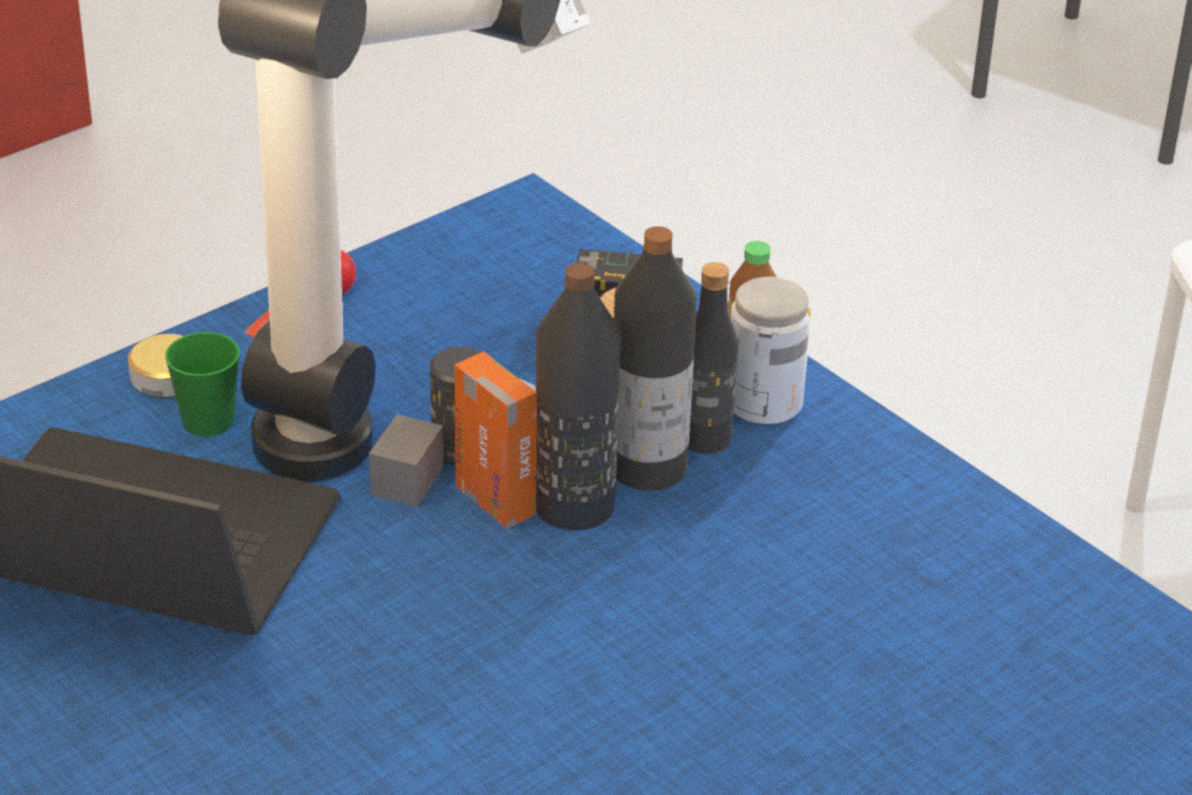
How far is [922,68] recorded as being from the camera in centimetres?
482.7

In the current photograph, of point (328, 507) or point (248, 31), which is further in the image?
point (328, 507)

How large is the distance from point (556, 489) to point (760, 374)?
0.961 ft

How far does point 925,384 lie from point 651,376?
4.554ft

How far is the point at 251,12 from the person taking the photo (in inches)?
98.67

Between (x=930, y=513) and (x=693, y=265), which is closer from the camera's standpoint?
(x=930, y=513)

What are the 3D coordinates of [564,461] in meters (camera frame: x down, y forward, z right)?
(0.068, 2.705, -0.033)

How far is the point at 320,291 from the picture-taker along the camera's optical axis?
270.4 cm

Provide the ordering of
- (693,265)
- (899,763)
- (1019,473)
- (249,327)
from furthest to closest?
(693,265) → (1019,473) → (249,327) → (899,763)

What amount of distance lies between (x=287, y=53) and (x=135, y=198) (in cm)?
195.7

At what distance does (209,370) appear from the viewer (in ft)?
9.503

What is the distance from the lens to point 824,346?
4.106 m

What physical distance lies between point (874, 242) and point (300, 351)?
1.805 meters

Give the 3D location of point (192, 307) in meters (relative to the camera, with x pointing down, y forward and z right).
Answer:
(-0.146, 4.152, -0.657)

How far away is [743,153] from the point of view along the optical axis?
457.0 cm

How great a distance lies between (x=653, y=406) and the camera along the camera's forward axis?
2.748m

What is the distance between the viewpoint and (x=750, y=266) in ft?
9.555

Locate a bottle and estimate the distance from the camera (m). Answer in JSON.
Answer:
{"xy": [655, 366], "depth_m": 2.715}
